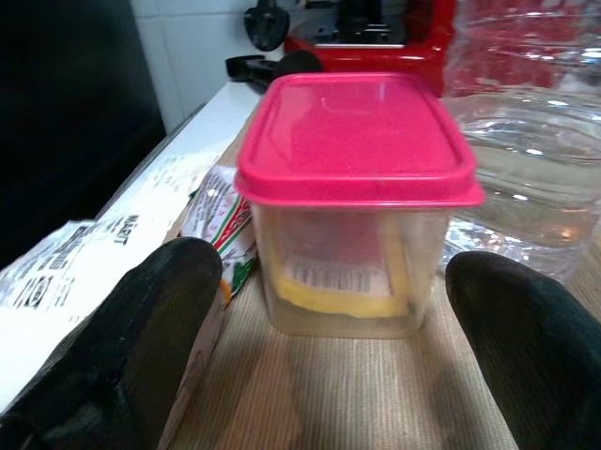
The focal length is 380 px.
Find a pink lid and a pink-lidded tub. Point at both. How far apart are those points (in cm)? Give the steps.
Pink lid: at (334, 140), depth ≈ 11.5 cm
Pink-lidded tub: at (358, 164), depth ≈ 10.2 cm
Difference across the image ≈ 1.1 cm
Depth difference = 11.5 - 10.2 = 1.3 cm
Distance = √(difference across the image² + depth difference²) = √(1.1² + 1.3²) = 1.7 cm
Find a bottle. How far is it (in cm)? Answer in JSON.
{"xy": [522, 69], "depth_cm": 10.5}
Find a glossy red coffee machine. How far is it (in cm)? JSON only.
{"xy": [353, 39], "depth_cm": 37.3}
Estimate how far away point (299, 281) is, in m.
0.12
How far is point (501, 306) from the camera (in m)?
0.08
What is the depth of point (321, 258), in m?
0.11
